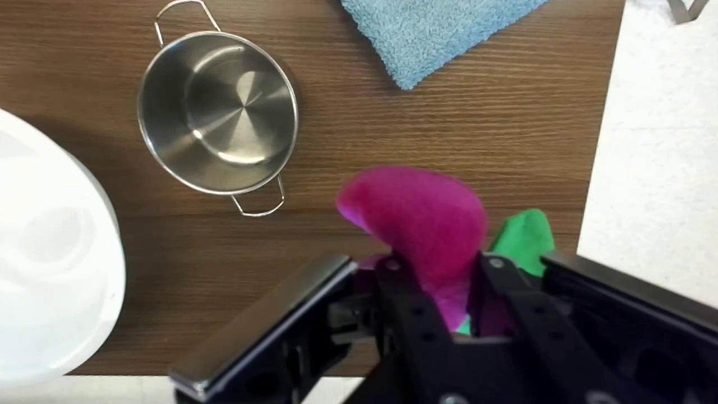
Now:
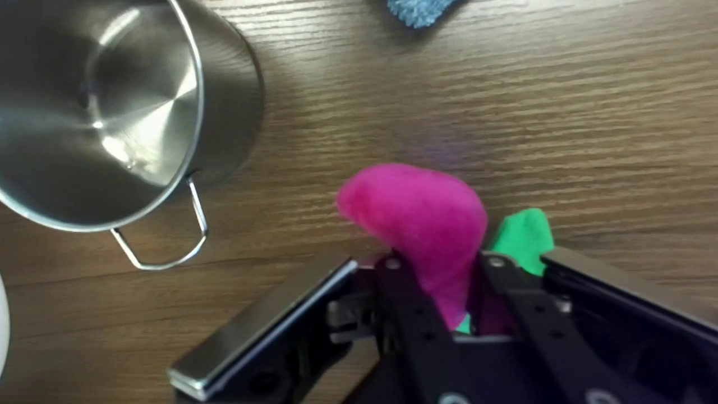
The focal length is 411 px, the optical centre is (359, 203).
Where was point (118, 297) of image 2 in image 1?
[187, 234]
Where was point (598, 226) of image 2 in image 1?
[487, 206]
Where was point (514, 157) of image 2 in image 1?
[447, 164]
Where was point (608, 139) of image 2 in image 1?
[497, 159]
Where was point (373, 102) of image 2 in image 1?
[369, 125]
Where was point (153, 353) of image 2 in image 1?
[209, 271]
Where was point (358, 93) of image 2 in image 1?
[360, 118]
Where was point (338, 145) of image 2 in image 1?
[345, 148]
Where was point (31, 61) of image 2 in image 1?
[162, 86]
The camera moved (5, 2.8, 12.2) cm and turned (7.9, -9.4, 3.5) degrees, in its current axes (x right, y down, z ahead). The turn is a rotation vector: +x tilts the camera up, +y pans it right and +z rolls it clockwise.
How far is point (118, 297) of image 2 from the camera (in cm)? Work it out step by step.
In image 1: (187, 234)
Lens distortion: small
Corrected for the turn = (187, 234) rotated by (-7.9, 9.4, -3.5) degrees = (263, 297)
Shift in x = 263 - 118 = 145 px
Pixels from centre = 263 - 359 = -96 px
Depth = (focal length * move right - pixels from centre * move ahead) / shift = (411 * 5 - (-96) * 12.2) / 145 = (2055 - (-1171.2)) / 145 = 3226.2 / 145 = 22.2 cm
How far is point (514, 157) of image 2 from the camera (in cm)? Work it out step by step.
In image 1: (447, 164)
Lens distortion: small
Corrected for the turn = (447, 164) rotated by (-7.9, 9.4, -3.5) degrees = (519, 213)
Shift in y = 213 - 157 = 56 px
Pixels from centre = 213 - 203 = 10 px
Depth = (focal length * move down - pixels from centre * move ahead) / shift = (411 * 2.8 - 10 * 12.2) / 56 = (1150.8 - 122) / 56 = 1028.8 / 56 = 18.4 cm
